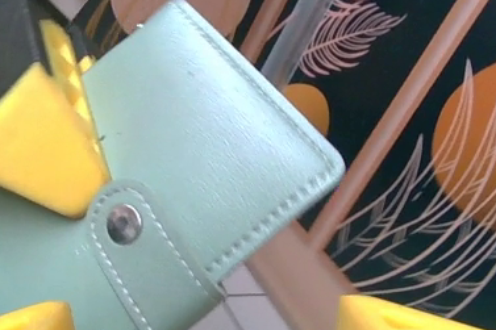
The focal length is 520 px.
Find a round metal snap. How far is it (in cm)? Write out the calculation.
Position in the image: (123, 226)
Endpoints: (124, 204), (124, 245)
Size in pixels = 245 - 204 = 41 px
True size ≈ 1.0 cm
Distance from the camera = focal length × true size / size in pixels = 520 × 1.0 / 41 = 12.7 cm
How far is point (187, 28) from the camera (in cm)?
15.1
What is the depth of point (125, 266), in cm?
12.9
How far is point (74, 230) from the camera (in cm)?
14.0
